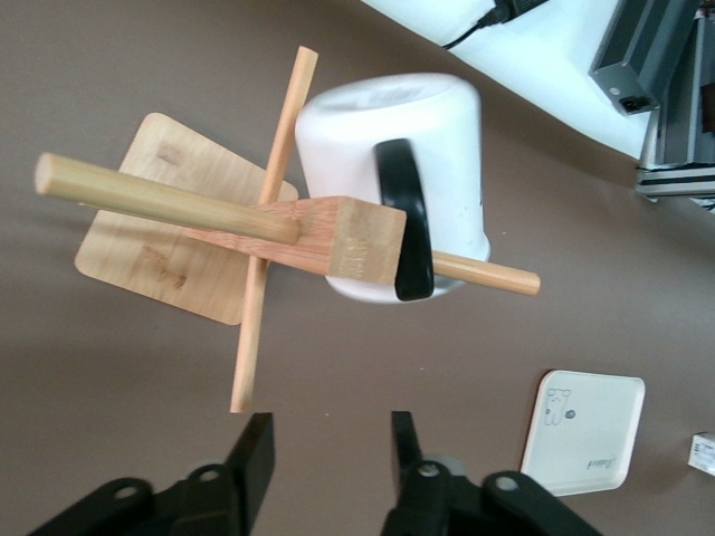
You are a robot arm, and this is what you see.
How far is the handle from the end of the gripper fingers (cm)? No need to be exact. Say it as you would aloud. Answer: Eight centimetres.
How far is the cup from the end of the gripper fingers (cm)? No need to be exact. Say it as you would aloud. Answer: Eleven centimetres.
